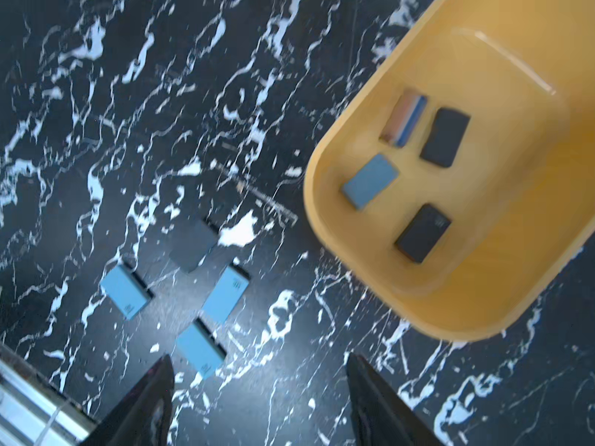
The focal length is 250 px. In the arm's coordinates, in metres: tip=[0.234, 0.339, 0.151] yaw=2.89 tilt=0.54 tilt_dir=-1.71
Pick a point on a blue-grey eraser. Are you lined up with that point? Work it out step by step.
Blue-grey eraser: at (378, 174)
Spot straight below the gripper: (273, 295)
Error right in the image: about 0.090 m
Error up in the image: about 0.103 m
Image right, in the arm's axes = (cos(yaw), sin(yaw)) = (cos(2.89), sin(2.89)) = (-0.969, 0.249)
Image up, in the arm's axes = (-sin(yaw), cos(yaw)) = (-0.249, -0.969)
Move = error right * image right + error up * image up = 0.090 * (-0.969, 0.249) + 0.103 * (-0.249, -0.969) = (-0.113, -0.077) m
Goal = tip + move = (0.234, 0.339) + (-0.113, -0.077) = (0.121, 0.262) m
Length of the move = sqrt((-0.113)^2 + (-0.077)^2) = 0.137 m
Lined up (within 0.02 m)? 0.137 >= 0.02, so no
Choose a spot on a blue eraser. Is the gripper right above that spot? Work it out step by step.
Blue eraser: at (221, 301)
Spot straight below the gripper: (273, 295)
Error right in the image: about -0.047 m
Error up in the image: about -0.004 m
Image right, in the arm's axes = (cos(yaw), sin(yaw)) = (cos(2.89), sin(2.89)) = (-0.969, 0.249)
Image up, in the arm's axes = (-sin(yaw), cos(yaw)) = (-0.249, -0.969)
Move = error right * image right + error up * image up = -0.047 * (-0.969, 0.249) + (-0.004) * (-0.249, -0.969) = (0.047, -0.008) m
Goal = tip + move = (0.234, 0.339) + (0.047, -0.008) = (0.281, 0.331) m
Length of the move = sqrt(0.047^2 + (-0.008)^2) = 0.048 m
Lined up (within 0.02 m)? 0.048 >= 0.02, so no
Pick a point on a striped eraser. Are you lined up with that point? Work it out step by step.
Striped eraser: at (410, 106)
Spot straight below the gripper: (273, 295)
Error right in the image: about 0.116 m
Error up in the image: about 0.156 m
Image right, in the arm's axes = (cos(yaw), sin(yaw)) = (cos(2.89), sin(2.89)) = (-0.969, 0.249)
Image up, in the arm's axes = (-sin(yaw), cos(yaw)) = (-0.249, -0.969)
Move = error right * image right + error up * image up = 0.116 * (-0.969, 0.249) + 0.156 * (-0.249, -0.969) = (-0.151, -0.122) m
Goal = tip + move = (0.234, 0.339) + (-0.151, -0.122) = (0.083, 0.217) m
Length of the move = sqrt((-0.151)^2 + (-0.122)^2) = 0.194 m
Lined up (within 0.02 m)? 0.194 >= 0.02, so no
